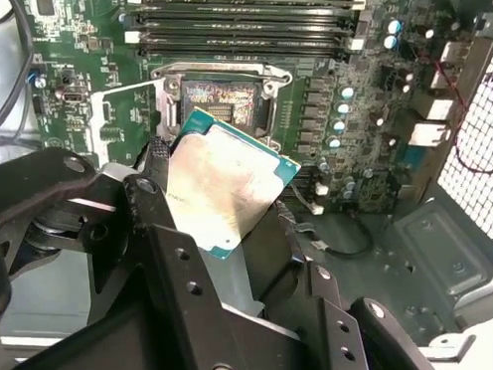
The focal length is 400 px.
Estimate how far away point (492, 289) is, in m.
0.224
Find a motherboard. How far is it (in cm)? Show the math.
Pixel: (312, 65)
Edge pixels: (33, 94), (447, 94)
Size in pixels = 447 − 33 = 414 px
Real size ≈ 29.8 cm
Depth = focal length × real size / size in pixels = 400 × 29.8 / 414 = 28.8 cm
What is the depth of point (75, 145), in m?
0.323
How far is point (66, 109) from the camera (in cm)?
30.5
